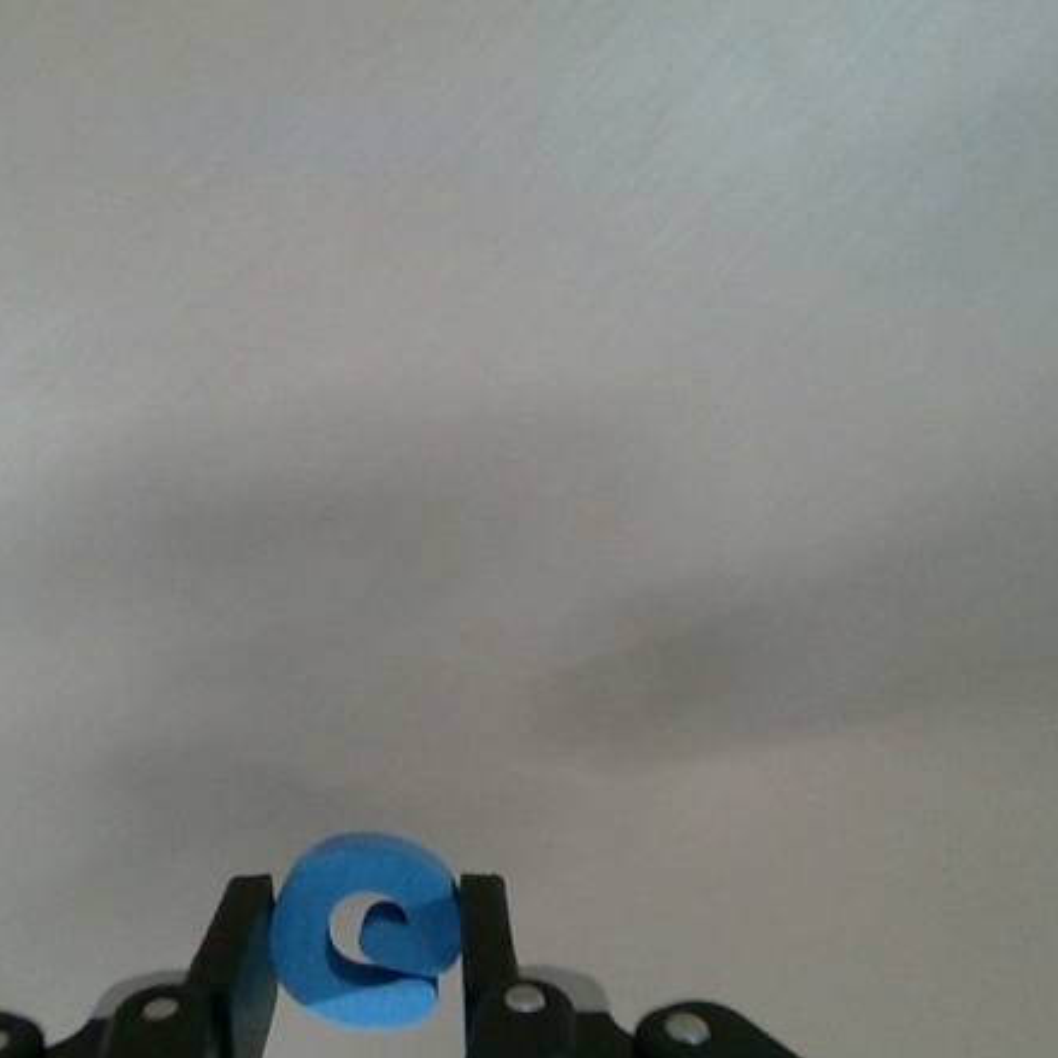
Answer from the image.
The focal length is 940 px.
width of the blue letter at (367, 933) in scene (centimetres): 2.9
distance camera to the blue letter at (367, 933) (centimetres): 14.5
